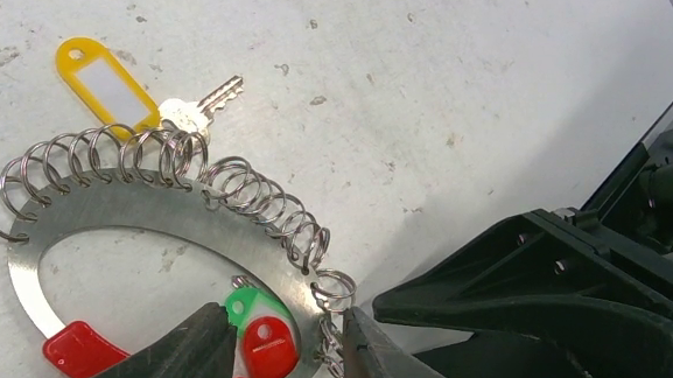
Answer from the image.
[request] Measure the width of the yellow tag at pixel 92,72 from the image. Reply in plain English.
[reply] It's about 2.2 cm across.
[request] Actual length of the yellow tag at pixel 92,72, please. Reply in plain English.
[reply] Around 4.4 cm long.
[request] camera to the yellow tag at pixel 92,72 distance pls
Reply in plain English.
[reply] Approximately 20.3 cm.
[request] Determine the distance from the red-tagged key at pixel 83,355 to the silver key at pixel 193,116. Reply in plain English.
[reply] Roughly 11.1 cm in a straight line.
